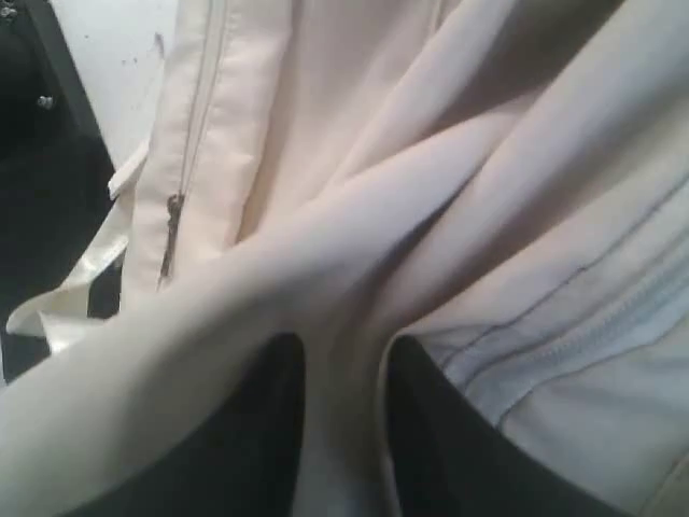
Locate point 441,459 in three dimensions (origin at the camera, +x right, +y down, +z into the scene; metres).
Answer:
(0.013, 0.030, 0.073)

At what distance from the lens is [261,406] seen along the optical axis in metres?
0.09

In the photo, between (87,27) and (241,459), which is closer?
(241,459)

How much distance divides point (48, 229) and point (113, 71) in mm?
113

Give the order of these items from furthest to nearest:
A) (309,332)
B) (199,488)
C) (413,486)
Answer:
(309,332) → (413,486) → (199,488)

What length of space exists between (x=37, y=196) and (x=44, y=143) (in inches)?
1.38

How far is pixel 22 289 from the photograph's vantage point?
13.82 inches

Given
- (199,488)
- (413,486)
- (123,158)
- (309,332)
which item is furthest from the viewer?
(123,158)

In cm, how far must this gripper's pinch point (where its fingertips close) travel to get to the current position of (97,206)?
28.7

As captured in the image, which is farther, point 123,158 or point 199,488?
point 123,158

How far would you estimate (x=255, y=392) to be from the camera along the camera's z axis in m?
0.09

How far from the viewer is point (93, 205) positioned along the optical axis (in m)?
0.35

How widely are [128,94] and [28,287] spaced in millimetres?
143

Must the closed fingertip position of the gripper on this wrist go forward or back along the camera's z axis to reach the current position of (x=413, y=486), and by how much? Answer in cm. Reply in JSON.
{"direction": "back", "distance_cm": 3.2}

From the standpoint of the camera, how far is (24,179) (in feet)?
1.15

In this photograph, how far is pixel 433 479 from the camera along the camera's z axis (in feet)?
0.24

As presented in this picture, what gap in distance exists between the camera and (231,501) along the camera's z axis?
0.06 meters

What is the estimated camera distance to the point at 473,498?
0.06 metres

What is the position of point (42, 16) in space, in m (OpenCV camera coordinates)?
(-0.199, -0.145, 0.355)

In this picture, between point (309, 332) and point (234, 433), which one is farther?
point (309, 332)

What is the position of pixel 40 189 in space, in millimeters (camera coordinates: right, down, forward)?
(-200, -31, 354)

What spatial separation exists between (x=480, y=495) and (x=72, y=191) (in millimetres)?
355

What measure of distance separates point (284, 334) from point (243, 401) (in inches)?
1.18

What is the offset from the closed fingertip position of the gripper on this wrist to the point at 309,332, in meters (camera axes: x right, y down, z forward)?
(-0.008, -0.009, 0.007)

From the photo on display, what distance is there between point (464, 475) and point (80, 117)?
0.35 metres

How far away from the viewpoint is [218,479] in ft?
0.22
